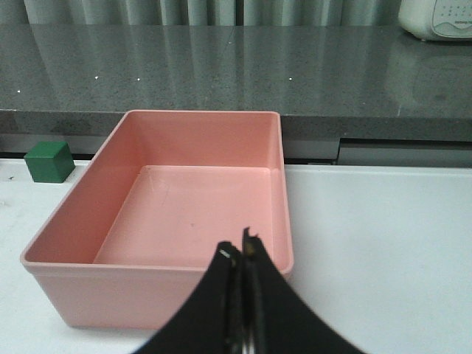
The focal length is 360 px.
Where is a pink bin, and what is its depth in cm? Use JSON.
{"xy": [175, 182], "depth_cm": 57.8}
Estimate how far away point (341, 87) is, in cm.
67.4
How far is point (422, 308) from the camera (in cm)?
38.8
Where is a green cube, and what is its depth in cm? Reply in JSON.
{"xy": [49, 161], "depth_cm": 56.7}
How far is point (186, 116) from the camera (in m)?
0.566
